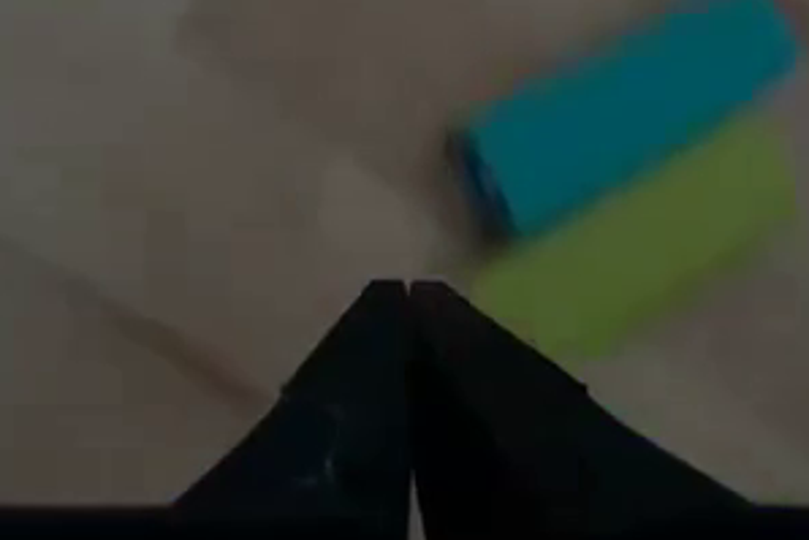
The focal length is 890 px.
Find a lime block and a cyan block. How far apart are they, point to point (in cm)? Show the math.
Lime block: at (636, 242), depth ≈ 16.9 cm
Cyan block: at (623, 104), depth ≈ 17.2 cm
Gap in the image plane ≈ 2.7 cm
Depth gap = 17.2 - 16.9 = 0.3 cm
Distance = sqrt(gap in the image plane^2 + depth gap^2) = sqrt(2.7^2 + 0.3^2) = 2.7 cm
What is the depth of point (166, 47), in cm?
16.8
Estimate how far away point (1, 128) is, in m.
0.159
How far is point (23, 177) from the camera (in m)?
0.159
